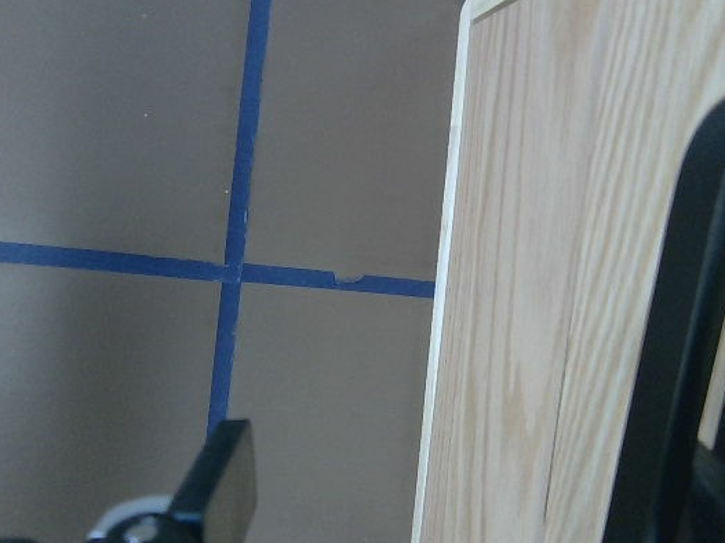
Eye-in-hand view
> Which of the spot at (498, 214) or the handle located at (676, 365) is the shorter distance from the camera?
The handle located at (676, 365)
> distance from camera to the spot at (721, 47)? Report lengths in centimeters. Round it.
16 cm
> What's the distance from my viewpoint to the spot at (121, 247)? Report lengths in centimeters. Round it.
32 cm
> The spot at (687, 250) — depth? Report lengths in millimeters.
108 mm
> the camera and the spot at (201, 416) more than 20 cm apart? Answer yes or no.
Yes
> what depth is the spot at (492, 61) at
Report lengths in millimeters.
303 mm
